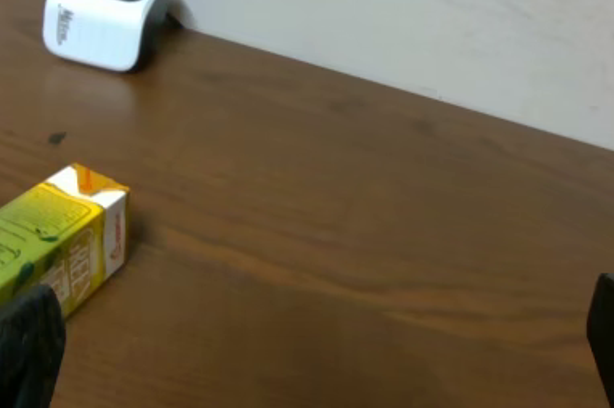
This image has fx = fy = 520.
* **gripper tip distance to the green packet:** 0.18 m.
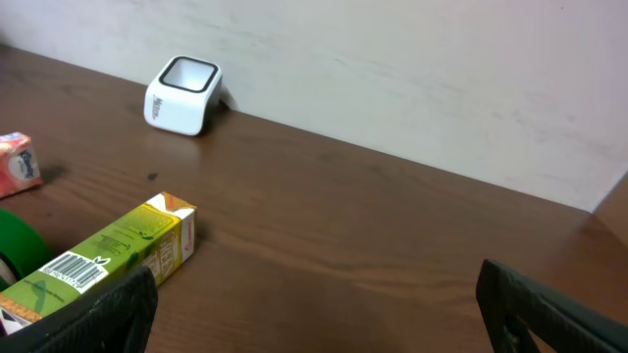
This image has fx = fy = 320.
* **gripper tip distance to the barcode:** 0.18 m.
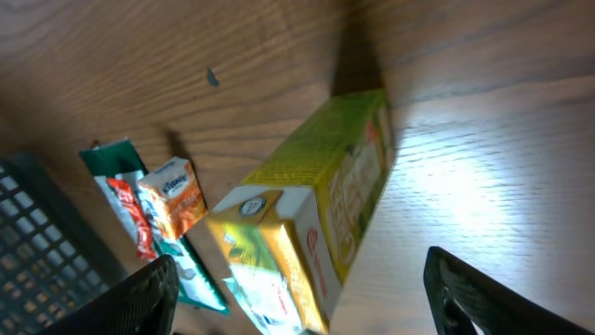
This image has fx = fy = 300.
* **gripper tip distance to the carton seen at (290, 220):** 0.02 m.
